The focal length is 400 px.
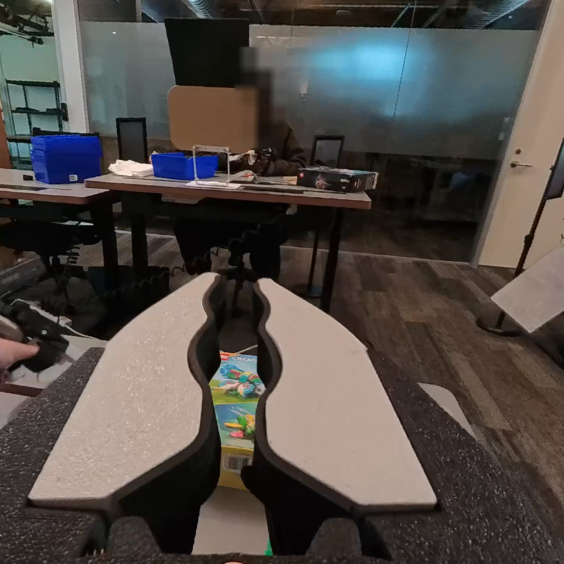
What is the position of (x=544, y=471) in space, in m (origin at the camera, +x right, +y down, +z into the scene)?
(0.931, 0.698, 1.527)

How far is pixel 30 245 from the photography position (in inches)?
87.22

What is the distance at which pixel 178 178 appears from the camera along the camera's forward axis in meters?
1.89

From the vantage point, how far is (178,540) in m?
0.34

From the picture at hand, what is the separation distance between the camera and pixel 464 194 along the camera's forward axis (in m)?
3.88

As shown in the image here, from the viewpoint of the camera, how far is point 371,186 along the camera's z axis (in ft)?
6.53

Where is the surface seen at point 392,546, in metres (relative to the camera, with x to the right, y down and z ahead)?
(0.015, 0.038, 0.057)

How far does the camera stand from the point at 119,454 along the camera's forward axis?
6.5 centimetres

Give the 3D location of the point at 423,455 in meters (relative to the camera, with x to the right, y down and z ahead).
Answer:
(0.024, 0.031, 0.071)

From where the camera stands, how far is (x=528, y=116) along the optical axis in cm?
362.9

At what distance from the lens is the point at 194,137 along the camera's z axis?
5.396 ft

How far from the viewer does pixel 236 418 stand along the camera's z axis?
44.5cm
